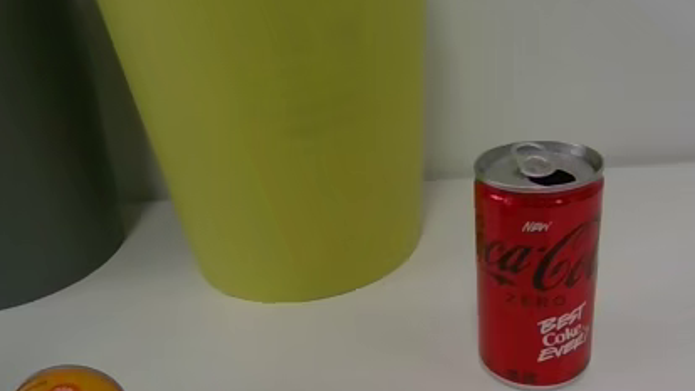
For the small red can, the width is 4.9 centimeters.
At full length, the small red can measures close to 11.1 centimeters.
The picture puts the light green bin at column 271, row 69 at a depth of 32.3 centimeters.
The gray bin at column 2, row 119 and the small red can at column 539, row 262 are 31.7 centimeters apart.
